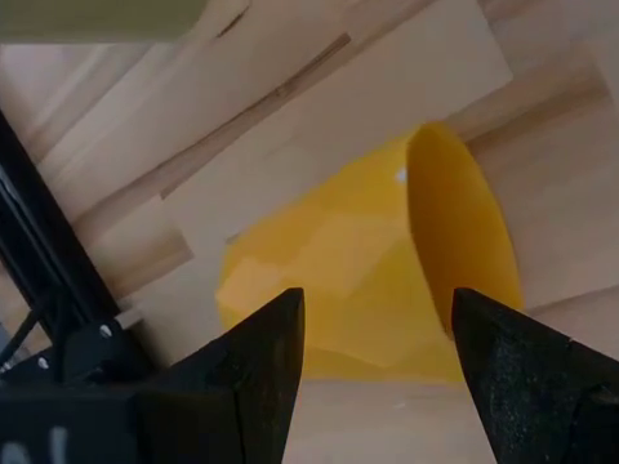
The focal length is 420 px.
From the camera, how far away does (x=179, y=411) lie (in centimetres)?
4.1

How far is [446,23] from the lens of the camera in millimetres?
161

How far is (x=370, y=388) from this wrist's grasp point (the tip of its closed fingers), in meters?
0.151

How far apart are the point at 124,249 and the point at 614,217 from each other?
0.292 metres

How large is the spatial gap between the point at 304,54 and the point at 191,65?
0.224 feet

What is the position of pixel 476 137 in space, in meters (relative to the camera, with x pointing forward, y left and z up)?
(0.168, -0.070, 0.039)

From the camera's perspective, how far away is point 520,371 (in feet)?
0.231

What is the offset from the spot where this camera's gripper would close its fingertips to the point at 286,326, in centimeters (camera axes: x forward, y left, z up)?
(-2.4, 2.4, 0.1)

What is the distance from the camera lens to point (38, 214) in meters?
0.320

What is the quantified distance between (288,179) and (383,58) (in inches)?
3.03

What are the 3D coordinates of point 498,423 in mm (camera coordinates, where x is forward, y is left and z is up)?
(78, -37, -38)

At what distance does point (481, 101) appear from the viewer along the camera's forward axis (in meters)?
0.163

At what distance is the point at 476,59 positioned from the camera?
15.9 centimetres

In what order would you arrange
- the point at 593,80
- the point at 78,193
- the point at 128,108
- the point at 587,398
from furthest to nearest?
1. the point at 78,193
2. the point at 128,108
3. the point at 593,80
4. the point at 587,398

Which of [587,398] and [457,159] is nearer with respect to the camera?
[587,398]

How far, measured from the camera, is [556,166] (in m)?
0.157

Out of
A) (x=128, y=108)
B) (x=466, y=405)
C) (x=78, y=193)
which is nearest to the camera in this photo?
(x=466, y=405)

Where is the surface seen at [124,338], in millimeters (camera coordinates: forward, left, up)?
(309, 131, -76)

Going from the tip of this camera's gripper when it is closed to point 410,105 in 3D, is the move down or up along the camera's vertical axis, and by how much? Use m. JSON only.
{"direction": "up", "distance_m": 0.075}

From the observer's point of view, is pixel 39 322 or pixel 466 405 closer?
pixel 466 405

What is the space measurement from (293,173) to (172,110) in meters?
0.083

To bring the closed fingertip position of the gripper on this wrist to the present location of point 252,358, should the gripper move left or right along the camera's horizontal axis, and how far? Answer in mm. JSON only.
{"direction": "left", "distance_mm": 29}

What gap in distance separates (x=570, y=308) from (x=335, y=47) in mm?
155

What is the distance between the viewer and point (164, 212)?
273 mm

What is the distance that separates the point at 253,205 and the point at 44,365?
0.242 meters

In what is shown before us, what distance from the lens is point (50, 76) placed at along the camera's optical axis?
0.283 metres

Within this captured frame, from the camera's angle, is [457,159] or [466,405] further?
[466,405]
